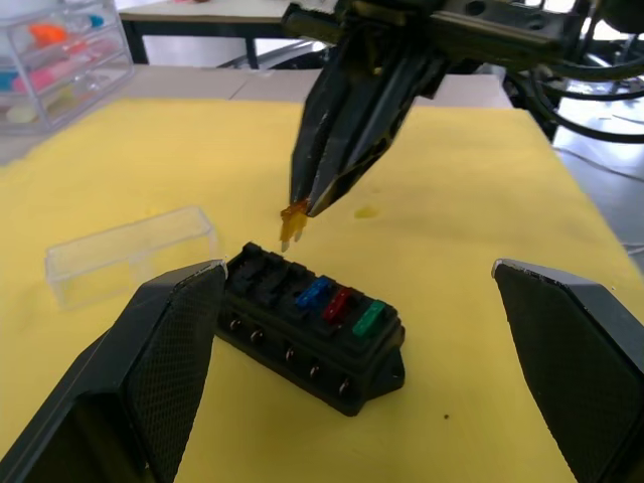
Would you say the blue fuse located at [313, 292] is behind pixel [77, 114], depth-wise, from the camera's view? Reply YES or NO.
NO.
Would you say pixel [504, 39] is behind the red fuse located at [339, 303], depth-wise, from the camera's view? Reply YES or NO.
NO.
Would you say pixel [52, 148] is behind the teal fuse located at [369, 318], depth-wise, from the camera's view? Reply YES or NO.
YES.
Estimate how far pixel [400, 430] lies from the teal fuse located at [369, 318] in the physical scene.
Just about 4.5cm.
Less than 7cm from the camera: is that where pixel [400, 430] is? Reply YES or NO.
NO.
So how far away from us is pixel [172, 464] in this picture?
Close to 6.8cm.
